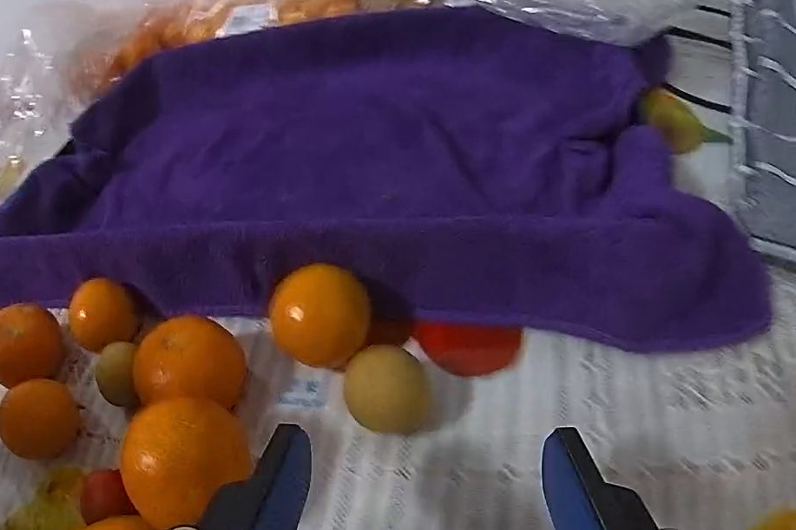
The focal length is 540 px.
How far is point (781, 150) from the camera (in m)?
0.197
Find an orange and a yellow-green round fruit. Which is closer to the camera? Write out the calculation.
Orange: at (185, 448), depth ≈ 12.9 cm
Yellow-green round fruit: at (387, 390), depth ≈ 15.6 cm
Comparison: 12.9 < 15.6
Closer to the camera: orange
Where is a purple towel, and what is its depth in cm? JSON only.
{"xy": [464, 159], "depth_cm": 23.9}
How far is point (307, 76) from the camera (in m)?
0.326
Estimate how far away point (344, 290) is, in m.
0.172
